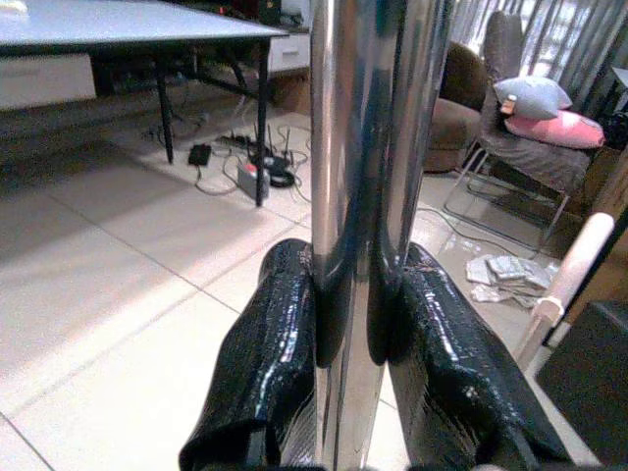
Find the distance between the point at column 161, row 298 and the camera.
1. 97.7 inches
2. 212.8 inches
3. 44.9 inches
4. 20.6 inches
3. 44.9 inches
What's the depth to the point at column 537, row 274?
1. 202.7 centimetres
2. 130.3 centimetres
2. 130.3 centimetres
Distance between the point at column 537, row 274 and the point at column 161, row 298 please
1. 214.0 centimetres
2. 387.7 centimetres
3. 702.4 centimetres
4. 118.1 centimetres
4. 118.1 centimetres
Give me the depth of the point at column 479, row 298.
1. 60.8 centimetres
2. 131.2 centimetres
2. 131.2 centimetres
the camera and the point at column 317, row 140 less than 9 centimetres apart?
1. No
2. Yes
2. Yes
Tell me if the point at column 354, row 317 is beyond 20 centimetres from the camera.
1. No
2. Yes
1. No
